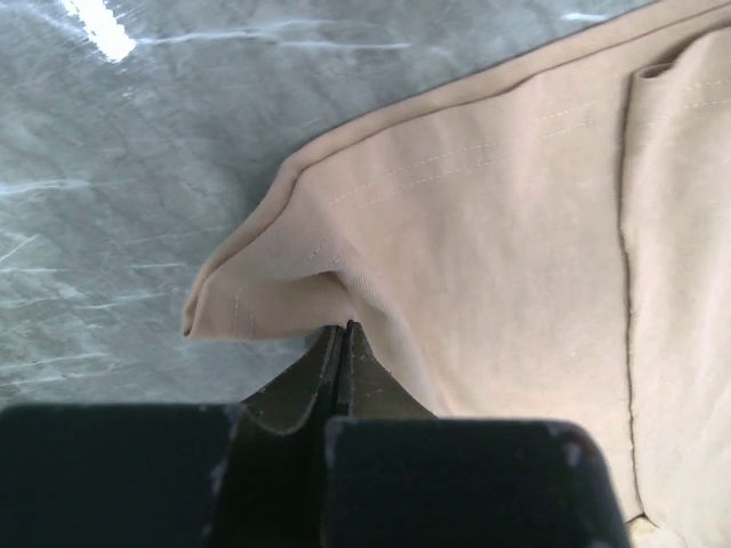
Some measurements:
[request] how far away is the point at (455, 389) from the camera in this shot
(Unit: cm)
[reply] About 22.3 centimeters.
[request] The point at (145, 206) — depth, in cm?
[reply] About 13.4 centimeters.
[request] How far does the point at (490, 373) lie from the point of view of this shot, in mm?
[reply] About 222 millimeters.
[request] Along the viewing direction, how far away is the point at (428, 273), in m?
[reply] About 0.175 meters.
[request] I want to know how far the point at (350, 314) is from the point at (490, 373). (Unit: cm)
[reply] About 9.7 centimeters.
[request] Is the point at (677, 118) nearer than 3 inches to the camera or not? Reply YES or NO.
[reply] NO.
